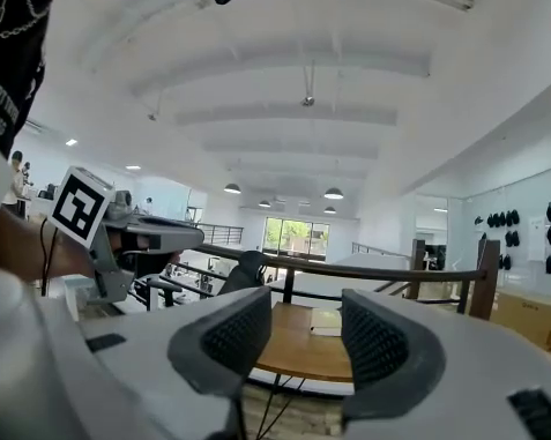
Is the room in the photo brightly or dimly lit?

Brightly lit

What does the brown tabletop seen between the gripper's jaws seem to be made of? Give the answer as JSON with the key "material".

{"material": "wood"}

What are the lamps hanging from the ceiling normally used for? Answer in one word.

Lighting

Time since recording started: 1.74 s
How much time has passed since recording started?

1.74 s

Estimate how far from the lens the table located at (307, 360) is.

About 58 cm

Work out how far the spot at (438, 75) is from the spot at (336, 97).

About 170 cm

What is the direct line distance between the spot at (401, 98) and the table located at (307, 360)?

About 374 cm

